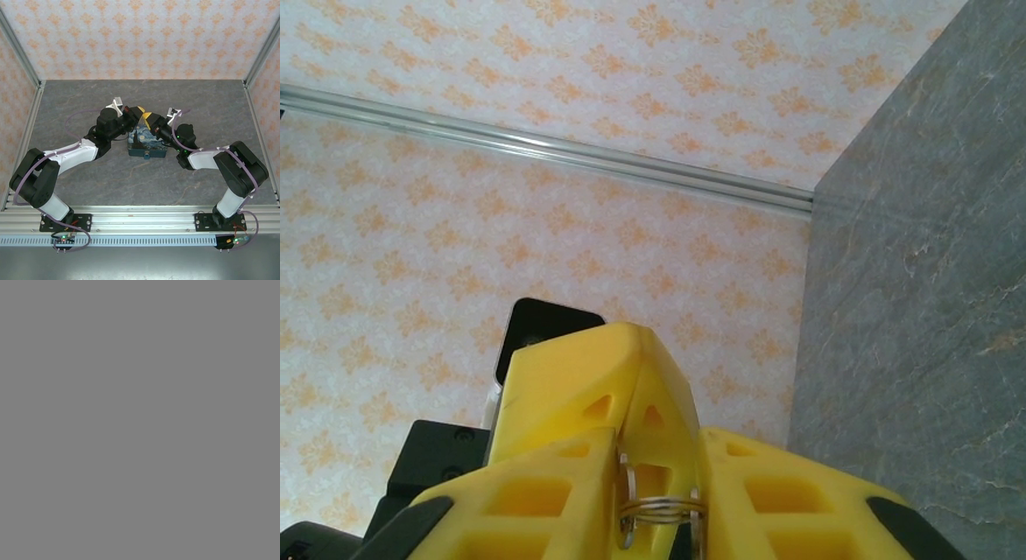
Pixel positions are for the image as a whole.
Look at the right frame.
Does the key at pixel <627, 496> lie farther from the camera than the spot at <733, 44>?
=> no
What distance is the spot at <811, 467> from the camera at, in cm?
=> 7.2
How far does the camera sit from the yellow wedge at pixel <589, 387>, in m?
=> 0.091
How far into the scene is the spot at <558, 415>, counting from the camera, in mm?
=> 90
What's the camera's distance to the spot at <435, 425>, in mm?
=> 150
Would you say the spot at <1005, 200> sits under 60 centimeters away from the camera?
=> yes
